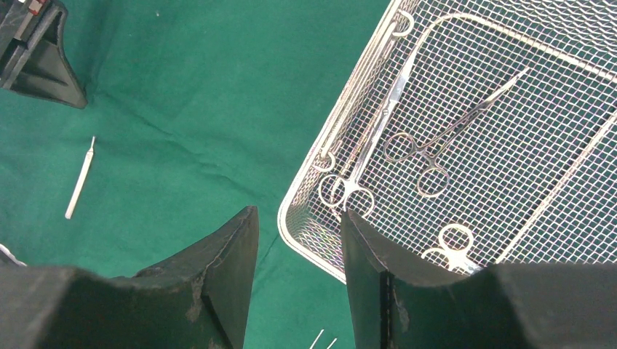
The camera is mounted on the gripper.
1. Could you estimate how far pixel [327, 27] is from the camera? Measure in centimetres. Leave out the unit.
29.3
2. Tell me how far into the scene pixel [157, 147] sits, measured from the camera. Measure in centimetres. Leave out the unit.
36.0
3. Estimate the distance between the camera and pixel [614, 108]. Measure in centimetres. Leave out the unit.
23.7
4. what depth is pixel [156, 137] at
Measure in centimetres. Leave out the unit.
35.9
5. What's the z-distance of pixel [525, 41] from the camera? Measure in centimetres. Leave out the unit.
24.5
6. Depth reading at pixel [566, 69]? Measure in centimetres. Leave out the unit.
23.9
7. In this picture, how far from the camera is pixel [461, 107]? Measure in centimetres. Leave out the unit.
26.6
